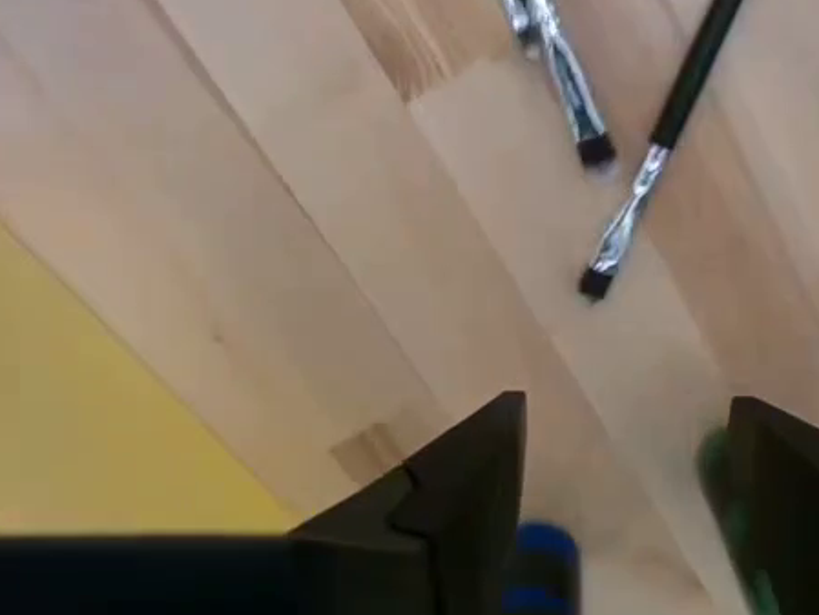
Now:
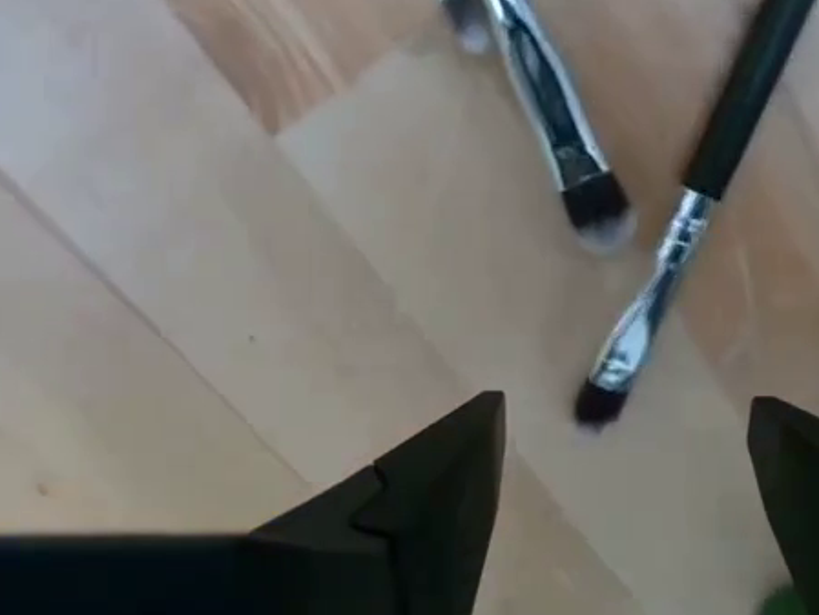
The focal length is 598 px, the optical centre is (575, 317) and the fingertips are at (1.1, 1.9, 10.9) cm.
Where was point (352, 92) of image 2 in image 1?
[457, 80]
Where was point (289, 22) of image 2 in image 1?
[423, 37]
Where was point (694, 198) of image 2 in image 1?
[655, 148]
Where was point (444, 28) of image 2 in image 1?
[515, 44]
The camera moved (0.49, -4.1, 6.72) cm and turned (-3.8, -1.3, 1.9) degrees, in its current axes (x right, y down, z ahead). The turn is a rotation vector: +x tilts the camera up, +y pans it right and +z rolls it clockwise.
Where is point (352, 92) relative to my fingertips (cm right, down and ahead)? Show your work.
Match in image 1: (457, 80)
Lens distortion: small
With the camera's turn undone = (457, 80) rotated by (3.8, 1.3, -1.9) degrees = (459, 38)
Parallax in x = 459 - 352 = 107 px
Pixels from centre = 459 - 575 = -116 px
Depth = (focal length * move right - pixels from centre * move ahead) / parallax = (598 * 0.49 - (-116) * 6.72) / 107 = (293.02 - (-779.52)) / 107 = 1072.54 / 107 = 10.0 cm
Right of the camera = (x - centre x) * depth / focal length = (352 - 575) * 10.0 / 598 = -3.7 cm
Down from the camera = (y - centre y) * depth / focal length = (92 - 317) * 10.0 / 598 = -3.8 cm
From the fingertips = (right, down, depth) - fingertips = (-3.7, -3.8, 10.0) - (1.1, 1.9, 10.9) = (-4.8, -5.7, -0.9) cm
Between the fingers? no
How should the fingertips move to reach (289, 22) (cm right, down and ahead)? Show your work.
Match in image 1: (423, 37)
Lens distortion: small
With the camera's turn undone = (423, 37) rotated by (3.8, 1.3, -1.9) degrees = (422, -6)
Parallax in x = 422 - 289 = 133 px
Pixels from centre = 422 - 575 = -153 px
Depth = (focal length * move right - pixels from centre * move ahead) / parallax = (598 * 0.49 - (-153) * 6.72) / 133 = (293.02 - (-1028.16)) / 133 = 1321.18 / 133 = 9.9 cm
Right of the camera = (x - centre x) * depth / focal length = (289 - 575) * 9.9 / 598 = -4.7 cm
Down from the camera = (y - centre y) * depth / focal length = (22 - 317) * 9.9 / 598 = -4.9 cm
From the fingertips = (right, down, depth) - fingertips = (-4.7, -4.9, 9.9) - (1.1, 1.9, 10.9) = (-5.8, -6.8, -1.0) cm
Between the fingers? no
